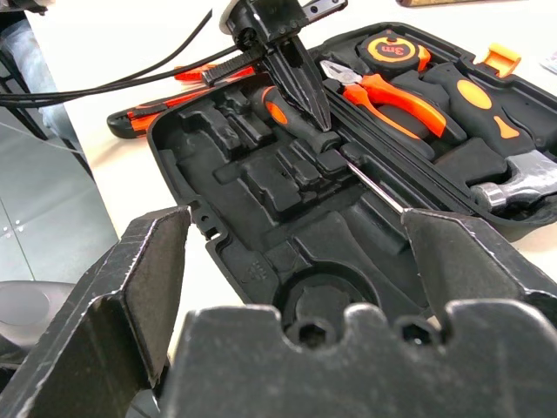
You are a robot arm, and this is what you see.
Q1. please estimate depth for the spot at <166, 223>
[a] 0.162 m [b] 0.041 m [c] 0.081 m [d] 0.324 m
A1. c

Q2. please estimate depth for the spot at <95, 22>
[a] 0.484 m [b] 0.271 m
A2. a

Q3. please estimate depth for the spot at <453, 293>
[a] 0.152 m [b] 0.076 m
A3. b

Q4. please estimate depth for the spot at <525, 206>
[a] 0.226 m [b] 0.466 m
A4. a

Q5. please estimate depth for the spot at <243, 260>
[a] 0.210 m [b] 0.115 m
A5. a

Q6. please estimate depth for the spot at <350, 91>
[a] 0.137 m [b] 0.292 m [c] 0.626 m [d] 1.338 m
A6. b

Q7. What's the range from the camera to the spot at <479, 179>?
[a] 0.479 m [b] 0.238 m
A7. b

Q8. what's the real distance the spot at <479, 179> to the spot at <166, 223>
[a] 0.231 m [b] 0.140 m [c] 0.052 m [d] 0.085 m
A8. a

